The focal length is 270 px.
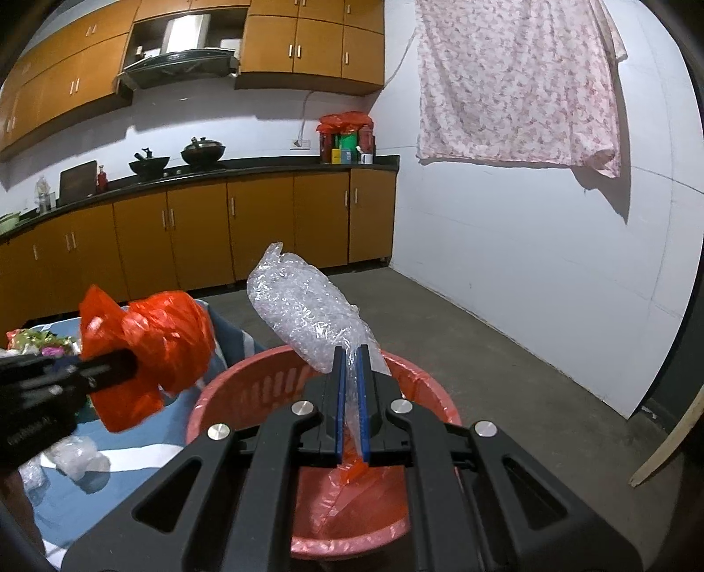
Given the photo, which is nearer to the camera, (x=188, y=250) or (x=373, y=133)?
(x=188, y=250)

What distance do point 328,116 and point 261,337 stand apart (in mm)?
1759

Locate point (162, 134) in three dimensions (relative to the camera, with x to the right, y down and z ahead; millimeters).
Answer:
(-1423, -1142, 1422)

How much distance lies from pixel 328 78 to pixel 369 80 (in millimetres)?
319

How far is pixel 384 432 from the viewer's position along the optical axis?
2.80 inches

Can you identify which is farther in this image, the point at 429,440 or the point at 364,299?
the point at 364,299

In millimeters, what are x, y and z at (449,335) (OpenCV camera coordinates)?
(477, 237, 1252)

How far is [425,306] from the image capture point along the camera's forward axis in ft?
5.055

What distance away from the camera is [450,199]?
1422 mm

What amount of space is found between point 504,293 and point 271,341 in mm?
1149

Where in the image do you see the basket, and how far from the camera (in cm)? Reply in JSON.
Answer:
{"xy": [220, 405], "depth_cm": 25.8}

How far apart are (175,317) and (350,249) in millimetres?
1791

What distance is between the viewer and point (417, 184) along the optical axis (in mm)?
1652

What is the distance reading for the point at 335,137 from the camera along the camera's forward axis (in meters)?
1.924

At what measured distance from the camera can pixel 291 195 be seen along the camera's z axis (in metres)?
1.569

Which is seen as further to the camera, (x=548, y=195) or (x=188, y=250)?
(x=188, y=250)

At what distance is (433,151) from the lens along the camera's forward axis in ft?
4.651

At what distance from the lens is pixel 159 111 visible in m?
1.327

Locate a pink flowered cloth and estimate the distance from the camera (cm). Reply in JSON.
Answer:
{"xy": [515, 83], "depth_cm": 80.6}
